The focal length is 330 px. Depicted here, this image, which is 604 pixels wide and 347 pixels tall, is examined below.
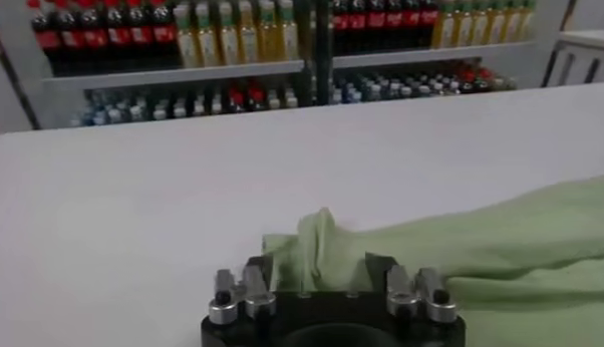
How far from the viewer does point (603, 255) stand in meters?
0.28

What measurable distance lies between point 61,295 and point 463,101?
2.062ft

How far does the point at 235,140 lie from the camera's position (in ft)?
1.57

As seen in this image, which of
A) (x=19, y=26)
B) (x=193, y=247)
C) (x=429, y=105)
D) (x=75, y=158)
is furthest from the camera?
(x=19, y=26)

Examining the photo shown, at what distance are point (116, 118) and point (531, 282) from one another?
130.6cm

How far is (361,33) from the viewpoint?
126.4cm

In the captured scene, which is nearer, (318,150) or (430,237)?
(430,237)

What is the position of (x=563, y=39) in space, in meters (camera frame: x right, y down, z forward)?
(0.983, -0.502, 1.248)

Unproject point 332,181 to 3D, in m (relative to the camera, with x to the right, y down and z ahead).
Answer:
(0.036, 0.009, 0.387)

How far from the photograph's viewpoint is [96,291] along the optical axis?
0.26m

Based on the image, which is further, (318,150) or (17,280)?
(318,150)

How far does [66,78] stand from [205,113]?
46.1 centimetres

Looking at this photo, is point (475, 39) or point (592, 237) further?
point (475, 39)

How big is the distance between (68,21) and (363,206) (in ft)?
3.92

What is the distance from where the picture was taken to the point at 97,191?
37.7cm

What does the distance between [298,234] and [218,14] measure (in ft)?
3.58

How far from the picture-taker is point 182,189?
1.231 feet

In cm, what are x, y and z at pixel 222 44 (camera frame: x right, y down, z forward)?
(-28.3, -45.6, 118.2)

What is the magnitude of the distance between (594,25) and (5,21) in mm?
2976

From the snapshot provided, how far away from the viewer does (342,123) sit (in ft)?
1.73

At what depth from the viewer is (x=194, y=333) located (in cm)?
22.3

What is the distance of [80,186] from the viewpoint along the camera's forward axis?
15.18 inches

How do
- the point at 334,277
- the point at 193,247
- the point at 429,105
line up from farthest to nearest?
the point at 429,105 > the point at 193,247 > the point at 334,277
